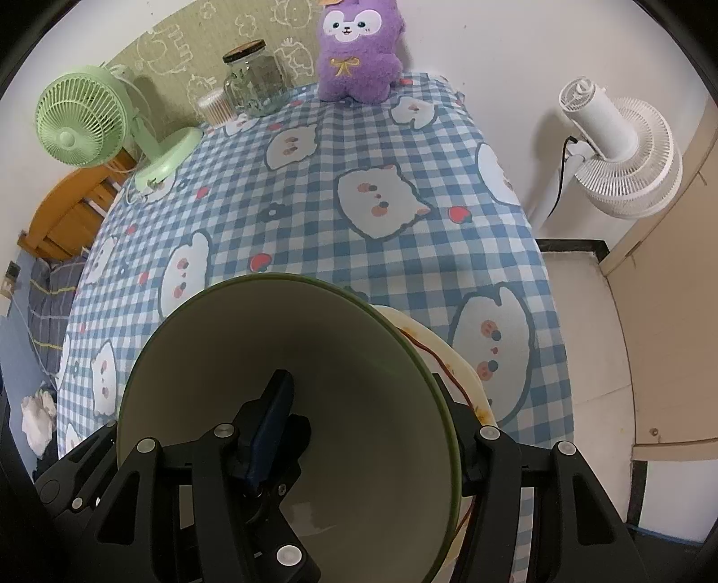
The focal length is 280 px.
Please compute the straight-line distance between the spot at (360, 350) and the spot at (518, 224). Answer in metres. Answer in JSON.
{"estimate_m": 0.223}
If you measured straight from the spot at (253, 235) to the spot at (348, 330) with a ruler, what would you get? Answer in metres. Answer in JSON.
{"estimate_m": 0.221}
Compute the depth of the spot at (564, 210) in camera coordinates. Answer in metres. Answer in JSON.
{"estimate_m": 0.724}
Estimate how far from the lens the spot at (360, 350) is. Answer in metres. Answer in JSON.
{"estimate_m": 0.092}
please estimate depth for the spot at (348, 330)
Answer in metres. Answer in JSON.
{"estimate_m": 0.092}
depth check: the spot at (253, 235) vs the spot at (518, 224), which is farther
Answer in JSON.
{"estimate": "spot at (253, 235)"}
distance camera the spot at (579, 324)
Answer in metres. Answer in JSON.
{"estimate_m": 0.841}
